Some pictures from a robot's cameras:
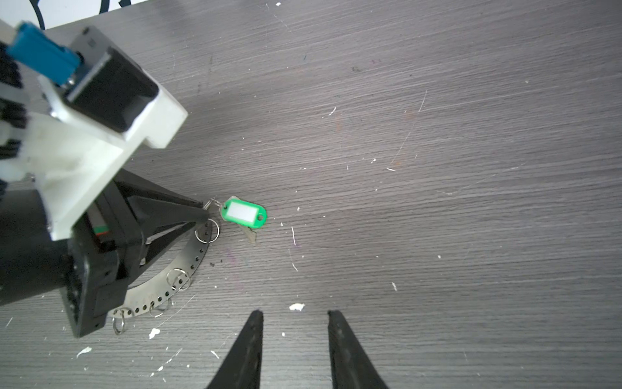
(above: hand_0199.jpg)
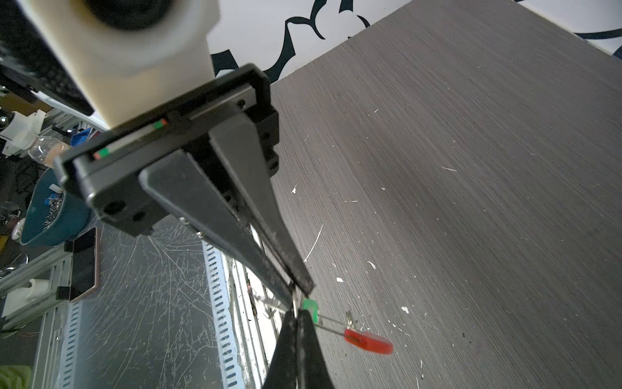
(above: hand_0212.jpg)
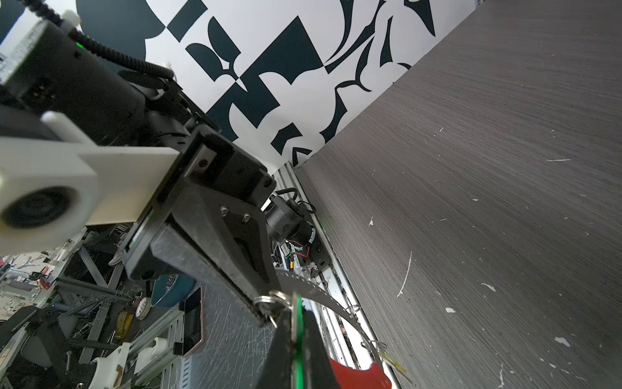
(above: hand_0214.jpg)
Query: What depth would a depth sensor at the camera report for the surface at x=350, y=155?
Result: about 600 mm
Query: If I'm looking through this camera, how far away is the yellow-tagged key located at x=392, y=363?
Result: about 312 mm
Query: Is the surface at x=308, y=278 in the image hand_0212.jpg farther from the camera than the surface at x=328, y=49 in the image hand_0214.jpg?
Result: nope
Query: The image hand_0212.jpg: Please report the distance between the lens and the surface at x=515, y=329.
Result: about 291 mm
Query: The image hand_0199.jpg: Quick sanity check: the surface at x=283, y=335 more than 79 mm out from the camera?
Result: yep
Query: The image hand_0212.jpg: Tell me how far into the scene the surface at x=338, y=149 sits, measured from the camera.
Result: about 471 mm
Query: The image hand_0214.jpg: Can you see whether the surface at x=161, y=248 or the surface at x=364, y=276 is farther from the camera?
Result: the surface at x=364, y=276
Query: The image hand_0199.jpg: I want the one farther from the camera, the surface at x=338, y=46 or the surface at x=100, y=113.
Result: the surface at x=338, y=46
